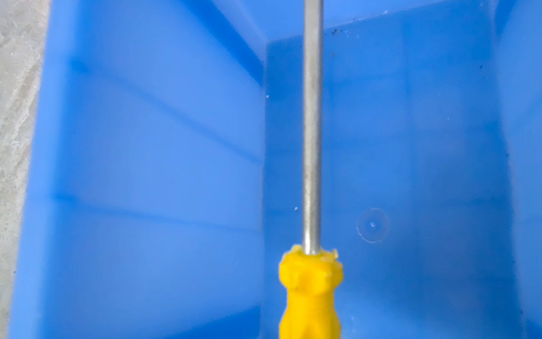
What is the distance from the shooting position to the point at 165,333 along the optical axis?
11.6 centimetres

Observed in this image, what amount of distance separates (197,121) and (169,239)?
0.050 m

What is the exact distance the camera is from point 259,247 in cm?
17.4

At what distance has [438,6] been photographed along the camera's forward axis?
0.158m

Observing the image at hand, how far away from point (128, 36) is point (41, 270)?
2.97 inches

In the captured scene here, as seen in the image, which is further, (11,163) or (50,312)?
(11,163)

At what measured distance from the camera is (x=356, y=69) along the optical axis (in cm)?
17.1

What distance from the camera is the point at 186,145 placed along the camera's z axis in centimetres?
13.6

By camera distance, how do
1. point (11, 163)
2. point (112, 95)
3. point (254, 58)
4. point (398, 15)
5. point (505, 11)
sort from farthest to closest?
point (11, 163)
point (254, 58)
point (398, 15)
point (505, 11)
point (112, 95)

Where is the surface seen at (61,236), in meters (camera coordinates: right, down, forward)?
(-0.056, 0.018, 0.091)

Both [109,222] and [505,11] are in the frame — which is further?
[505,11]

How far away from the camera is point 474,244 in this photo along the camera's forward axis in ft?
0.415

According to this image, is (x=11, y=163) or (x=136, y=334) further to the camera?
(x=11, y=163)

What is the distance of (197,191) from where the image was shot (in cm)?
13.9

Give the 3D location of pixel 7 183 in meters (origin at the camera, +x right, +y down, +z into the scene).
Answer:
(-0.227, 0.014, 0.305)

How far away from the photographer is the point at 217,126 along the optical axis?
0.155 metres

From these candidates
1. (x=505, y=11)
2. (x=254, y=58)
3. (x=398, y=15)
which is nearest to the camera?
(x=505, y=11)

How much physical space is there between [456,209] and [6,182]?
1.185 feet

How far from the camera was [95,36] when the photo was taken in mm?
109

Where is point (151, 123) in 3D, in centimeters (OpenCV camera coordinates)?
(-4.3, -1.5, 12.2)

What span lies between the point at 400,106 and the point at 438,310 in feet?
0.323

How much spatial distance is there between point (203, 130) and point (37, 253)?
7.6 cm

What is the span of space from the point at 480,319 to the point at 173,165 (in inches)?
5.87
